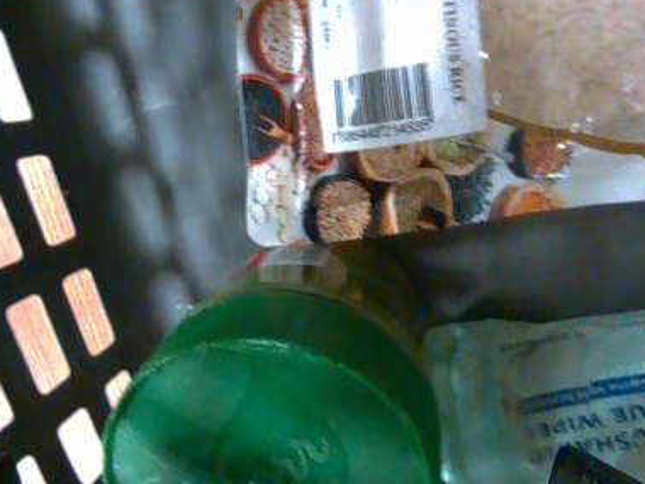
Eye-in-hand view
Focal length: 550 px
Q: What would a ruler say the barcode near <386, 94> is, lengthwise? [cm]
A: 2.1 cm
Q: From this photo, how wide is the barcode near <386, 94>? [cm]
A: 1.1 cm
